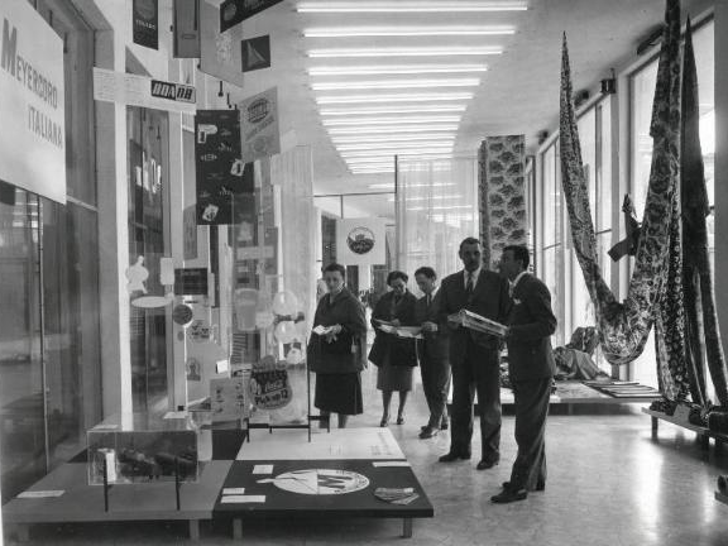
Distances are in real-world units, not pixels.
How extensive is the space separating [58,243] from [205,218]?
1011 mm

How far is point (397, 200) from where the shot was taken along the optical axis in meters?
11.3

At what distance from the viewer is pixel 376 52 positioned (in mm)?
7739

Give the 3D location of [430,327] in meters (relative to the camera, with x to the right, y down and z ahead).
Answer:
(0.56, 0.46, 6.19)

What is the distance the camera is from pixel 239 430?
209 inches

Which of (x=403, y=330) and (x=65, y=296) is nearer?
(x=65, y=296)

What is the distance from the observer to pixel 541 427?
14.7 ft

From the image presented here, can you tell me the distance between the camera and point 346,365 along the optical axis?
5863 mm

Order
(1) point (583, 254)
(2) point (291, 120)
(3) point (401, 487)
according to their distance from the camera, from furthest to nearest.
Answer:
(2) point (291, 120), (1) point (583, 254), (3) point (401, 487)

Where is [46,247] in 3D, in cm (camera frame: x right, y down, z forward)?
(-197, -16, 457)

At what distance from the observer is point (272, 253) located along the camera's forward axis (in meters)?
5.32

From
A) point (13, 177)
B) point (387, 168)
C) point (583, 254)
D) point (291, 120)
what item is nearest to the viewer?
point (13, 177)

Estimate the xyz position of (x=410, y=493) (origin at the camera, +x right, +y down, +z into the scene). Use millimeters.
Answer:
(249, 1193, 3993)

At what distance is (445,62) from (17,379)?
5771 mm

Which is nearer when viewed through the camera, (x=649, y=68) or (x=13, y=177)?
(x=13, y=177)

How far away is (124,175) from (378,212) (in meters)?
16.4

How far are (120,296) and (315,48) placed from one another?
348 centimetres

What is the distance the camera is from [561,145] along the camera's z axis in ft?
16.5

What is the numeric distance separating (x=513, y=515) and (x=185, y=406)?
312cm

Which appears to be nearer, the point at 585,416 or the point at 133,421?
the point at 133,421

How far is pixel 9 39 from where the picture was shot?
2681mm

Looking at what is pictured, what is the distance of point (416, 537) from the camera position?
3.84m

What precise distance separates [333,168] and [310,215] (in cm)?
565
